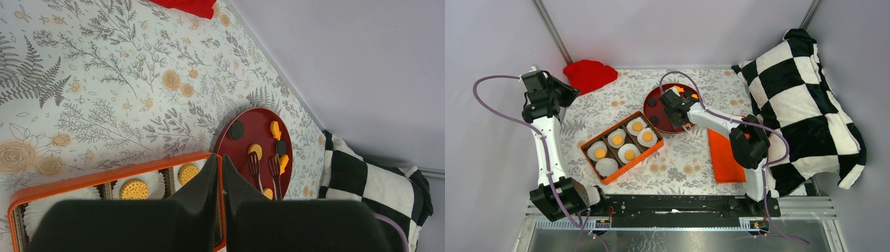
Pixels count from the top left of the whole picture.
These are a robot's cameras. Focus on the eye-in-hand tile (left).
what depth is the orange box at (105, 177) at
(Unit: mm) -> 328 mm.
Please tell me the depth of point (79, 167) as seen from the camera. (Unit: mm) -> 344 mm.
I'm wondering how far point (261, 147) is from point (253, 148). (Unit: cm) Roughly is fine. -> 4 cm.
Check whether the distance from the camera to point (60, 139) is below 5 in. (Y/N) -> N.
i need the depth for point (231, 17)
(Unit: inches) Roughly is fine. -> 21 in.
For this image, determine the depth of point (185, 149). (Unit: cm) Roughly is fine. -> 47 cm.
